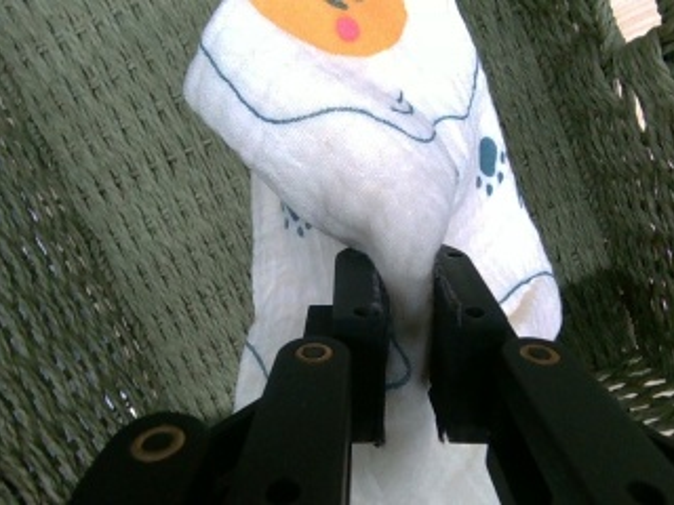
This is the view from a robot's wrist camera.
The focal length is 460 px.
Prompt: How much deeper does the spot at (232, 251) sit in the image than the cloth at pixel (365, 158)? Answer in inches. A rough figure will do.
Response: Around 6 inches deeper.

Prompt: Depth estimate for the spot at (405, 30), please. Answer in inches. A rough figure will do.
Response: It's about 5 inches away.

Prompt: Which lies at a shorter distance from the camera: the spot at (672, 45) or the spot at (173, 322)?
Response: The spot at (672, 45), it seems.

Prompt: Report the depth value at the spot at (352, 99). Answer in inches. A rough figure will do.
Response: Somewhere near 4 inches.

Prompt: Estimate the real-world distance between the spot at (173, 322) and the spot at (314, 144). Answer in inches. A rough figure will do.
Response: Roughly 8 inches in a straight line.

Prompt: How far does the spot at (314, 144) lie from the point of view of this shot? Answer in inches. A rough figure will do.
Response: Somewhere near 4 inches.

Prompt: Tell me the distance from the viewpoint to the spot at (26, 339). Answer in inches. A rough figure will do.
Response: Somewhere near 8 inches.

